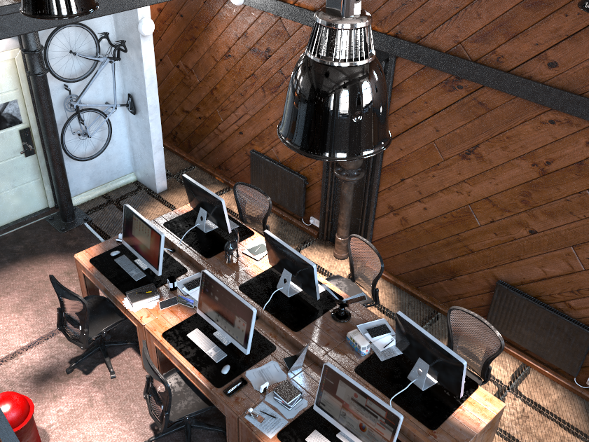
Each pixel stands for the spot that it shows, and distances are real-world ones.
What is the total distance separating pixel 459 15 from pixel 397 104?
1167 mm

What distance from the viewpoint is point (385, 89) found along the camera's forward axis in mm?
2286

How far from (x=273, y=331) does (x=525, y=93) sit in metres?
3.06

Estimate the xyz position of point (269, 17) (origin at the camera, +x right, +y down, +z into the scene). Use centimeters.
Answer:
(-30, -237, 722)

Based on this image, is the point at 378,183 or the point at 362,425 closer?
the point at 362,425

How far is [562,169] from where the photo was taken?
17.9 feet

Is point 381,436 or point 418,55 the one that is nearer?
point 381,436

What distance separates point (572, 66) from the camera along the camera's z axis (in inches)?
198

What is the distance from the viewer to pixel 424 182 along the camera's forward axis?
21.6 feet

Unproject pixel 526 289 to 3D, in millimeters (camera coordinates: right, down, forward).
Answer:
(2301, 681, 6226)

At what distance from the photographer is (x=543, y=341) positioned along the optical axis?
6.22m

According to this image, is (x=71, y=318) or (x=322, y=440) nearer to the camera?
(x=322, y=440)

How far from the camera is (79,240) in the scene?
793 centimetres

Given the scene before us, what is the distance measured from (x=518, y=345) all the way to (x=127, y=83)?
5.79 m

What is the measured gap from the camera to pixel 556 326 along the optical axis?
6.05 meters

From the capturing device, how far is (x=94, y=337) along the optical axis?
19.5 ft

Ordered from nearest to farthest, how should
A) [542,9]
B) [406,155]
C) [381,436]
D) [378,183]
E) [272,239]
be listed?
1. [381,436]
2. [542,9]
3. [272,239]
4. [406,155]
5. [378,183]

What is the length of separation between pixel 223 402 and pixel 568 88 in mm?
3823

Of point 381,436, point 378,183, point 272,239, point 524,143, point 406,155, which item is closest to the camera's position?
point 381,436

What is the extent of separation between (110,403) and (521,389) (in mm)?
4031

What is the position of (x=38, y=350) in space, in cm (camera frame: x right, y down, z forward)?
(-265, 134, 641)

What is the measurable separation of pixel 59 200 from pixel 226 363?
388cm

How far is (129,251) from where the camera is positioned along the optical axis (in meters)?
6.61
